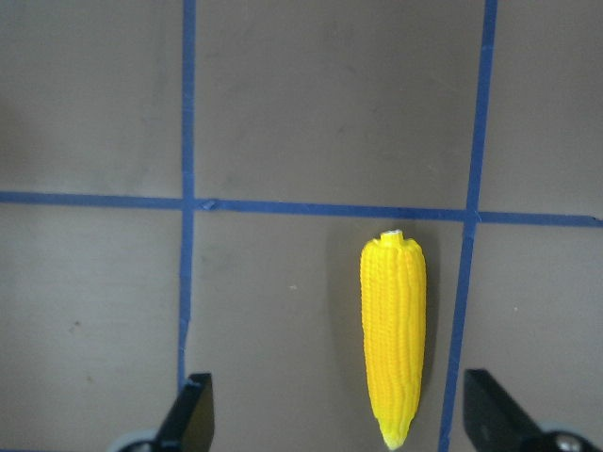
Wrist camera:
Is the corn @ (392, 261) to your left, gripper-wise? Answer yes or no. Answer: No.
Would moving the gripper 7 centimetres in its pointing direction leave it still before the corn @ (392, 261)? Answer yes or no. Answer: Yes.
